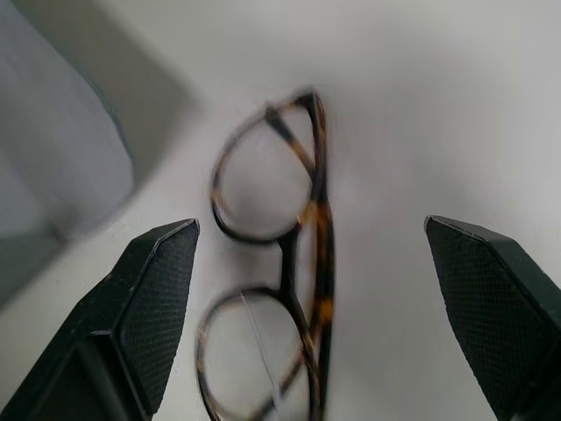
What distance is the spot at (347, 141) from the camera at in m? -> 0.131
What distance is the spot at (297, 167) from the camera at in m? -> 0.130
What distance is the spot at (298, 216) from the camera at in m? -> 0.126
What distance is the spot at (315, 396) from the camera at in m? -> 0.112
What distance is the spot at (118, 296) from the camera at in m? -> 0.061
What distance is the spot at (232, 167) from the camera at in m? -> 0.131
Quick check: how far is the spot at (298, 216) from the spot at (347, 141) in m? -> 0.034
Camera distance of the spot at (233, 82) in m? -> 0.140
